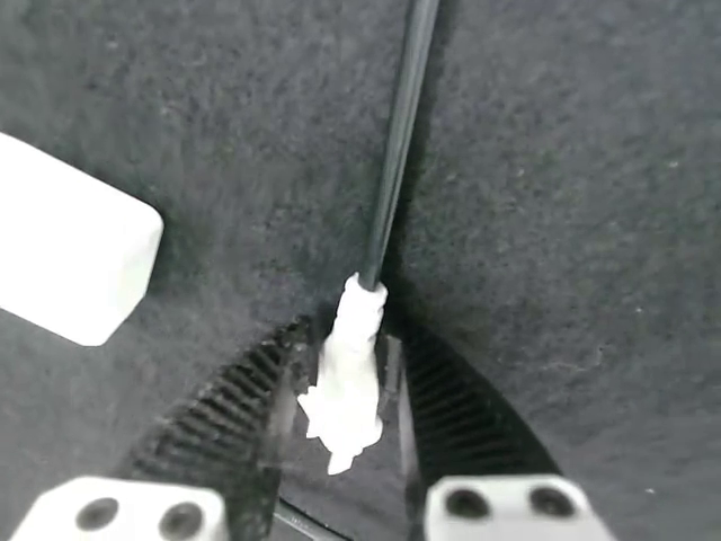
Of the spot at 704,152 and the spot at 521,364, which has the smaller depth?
spot at 704,152
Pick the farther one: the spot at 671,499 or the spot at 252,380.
spot at 671,499
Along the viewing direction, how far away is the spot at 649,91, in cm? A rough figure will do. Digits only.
8
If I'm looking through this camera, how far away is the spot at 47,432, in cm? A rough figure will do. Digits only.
17
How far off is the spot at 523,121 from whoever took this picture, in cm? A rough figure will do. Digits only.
9
